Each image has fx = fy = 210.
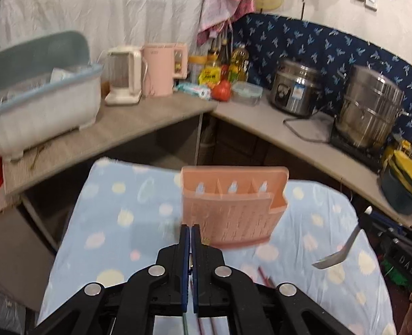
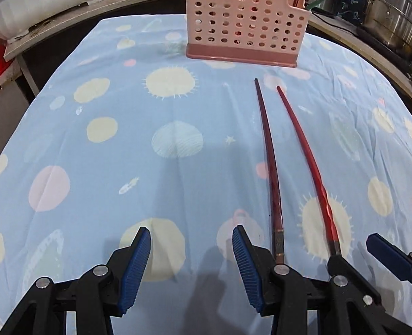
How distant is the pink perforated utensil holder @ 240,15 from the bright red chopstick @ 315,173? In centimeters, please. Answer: 23.0
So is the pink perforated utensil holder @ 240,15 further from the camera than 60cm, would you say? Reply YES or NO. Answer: NO
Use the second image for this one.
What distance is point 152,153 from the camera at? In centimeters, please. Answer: 18.1
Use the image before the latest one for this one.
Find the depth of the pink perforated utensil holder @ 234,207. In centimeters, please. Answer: 30.9
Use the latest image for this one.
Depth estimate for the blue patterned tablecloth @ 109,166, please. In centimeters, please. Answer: 17.0
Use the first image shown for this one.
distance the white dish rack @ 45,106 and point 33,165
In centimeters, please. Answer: 16.2
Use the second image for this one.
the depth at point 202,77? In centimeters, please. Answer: 25.2
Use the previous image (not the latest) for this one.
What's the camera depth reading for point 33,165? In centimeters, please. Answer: 40.2
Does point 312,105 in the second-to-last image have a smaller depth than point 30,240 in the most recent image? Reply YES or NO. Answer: NO
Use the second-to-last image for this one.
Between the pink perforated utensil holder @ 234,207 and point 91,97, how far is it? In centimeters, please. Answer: 51.0
